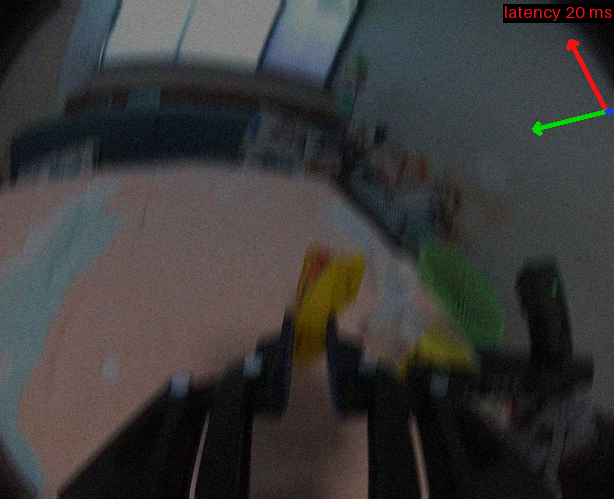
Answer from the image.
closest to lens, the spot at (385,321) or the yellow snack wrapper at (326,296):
The yellow snack wrapper at (326,296).
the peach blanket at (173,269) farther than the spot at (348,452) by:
8.9 cm.
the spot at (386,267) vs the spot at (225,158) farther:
The spot at (225,158).
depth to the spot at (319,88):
167.4 cm.
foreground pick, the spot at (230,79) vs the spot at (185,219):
The spot at (185,219).
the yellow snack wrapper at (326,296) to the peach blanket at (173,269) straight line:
20.0 cm.
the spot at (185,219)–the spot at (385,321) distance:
29.8 cm.
